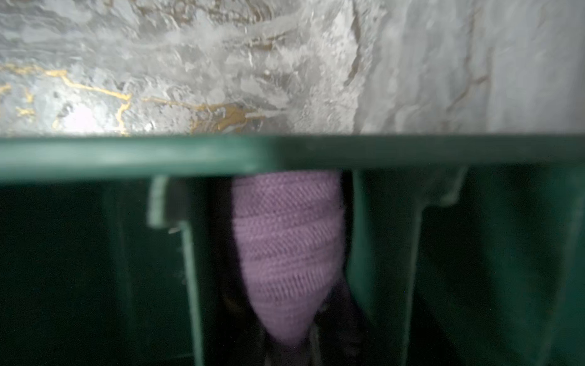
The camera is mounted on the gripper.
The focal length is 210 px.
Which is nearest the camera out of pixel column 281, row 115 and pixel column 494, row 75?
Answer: pixel column 281, row 115
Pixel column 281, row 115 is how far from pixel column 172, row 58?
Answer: 0.058 m
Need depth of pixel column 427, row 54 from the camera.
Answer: 0.123 m
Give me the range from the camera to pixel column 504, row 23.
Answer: 0.130 m
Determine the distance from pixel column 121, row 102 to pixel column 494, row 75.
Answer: 0.213 m
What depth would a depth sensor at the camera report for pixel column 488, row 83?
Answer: 0.135 m
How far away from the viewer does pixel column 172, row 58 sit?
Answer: 0.098 m
